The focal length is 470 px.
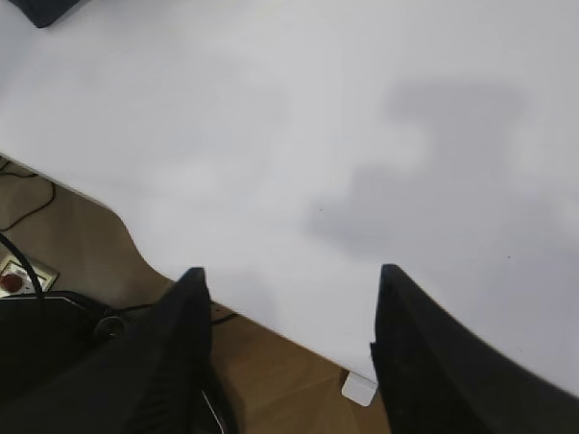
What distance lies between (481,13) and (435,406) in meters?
0.401

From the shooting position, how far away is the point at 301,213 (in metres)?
0.336

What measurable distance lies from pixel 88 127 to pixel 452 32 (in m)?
0.299

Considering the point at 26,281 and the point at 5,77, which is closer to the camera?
the point at 5,77

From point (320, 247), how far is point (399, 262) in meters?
0.057

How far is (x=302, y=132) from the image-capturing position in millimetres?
354

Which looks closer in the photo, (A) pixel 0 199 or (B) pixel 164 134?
(B) pixel 164 134

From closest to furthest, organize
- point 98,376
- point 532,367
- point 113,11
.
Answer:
point 98,376
point 532,367
point 113,11

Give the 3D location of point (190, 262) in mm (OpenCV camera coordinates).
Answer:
(-67, 31, 323)

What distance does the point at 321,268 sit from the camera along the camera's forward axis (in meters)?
0.326

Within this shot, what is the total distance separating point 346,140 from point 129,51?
0.599 ft

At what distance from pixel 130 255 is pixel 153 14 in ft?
2.243

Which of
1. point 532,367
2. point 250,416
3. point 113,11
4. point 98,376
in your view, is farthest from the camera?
point 250,416

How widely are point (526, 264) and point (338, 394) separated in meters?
0.674

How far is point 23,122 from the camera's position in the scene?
1.131 feet

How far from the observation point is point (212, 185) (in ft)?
1.113

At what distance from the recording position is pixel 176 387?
92 millimetres

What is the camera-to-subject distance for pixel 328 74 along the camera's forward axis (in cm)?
37.0

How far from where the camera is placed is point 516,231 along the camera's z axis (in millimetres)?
341

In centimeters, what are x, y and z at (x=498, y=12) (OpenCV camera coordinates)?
(17.8, -17.4, 39.5)

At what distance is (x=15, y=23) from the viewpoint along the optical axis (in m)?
0.367

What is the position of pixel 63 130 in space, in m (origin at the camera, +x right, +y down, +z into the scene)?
(-0.164, -0.063, 0.345)
